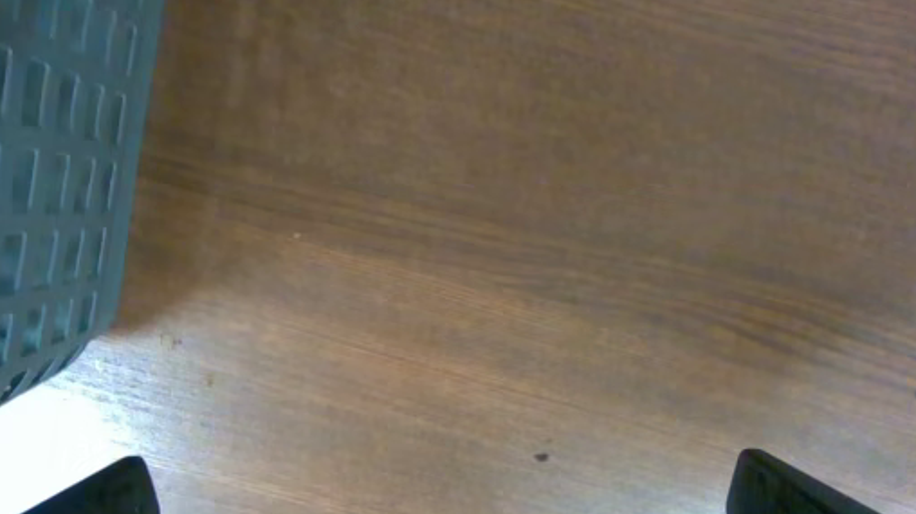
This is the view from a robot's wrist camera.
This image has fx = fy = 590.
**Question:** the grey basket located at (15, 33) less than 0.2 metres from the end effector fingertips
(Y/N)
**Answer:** N

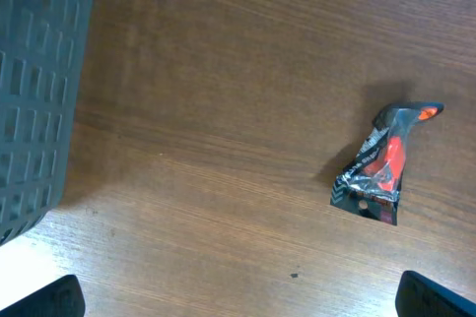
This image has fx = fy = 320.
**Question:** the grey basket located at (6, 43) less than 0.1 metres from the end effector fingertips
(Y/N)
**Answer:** N

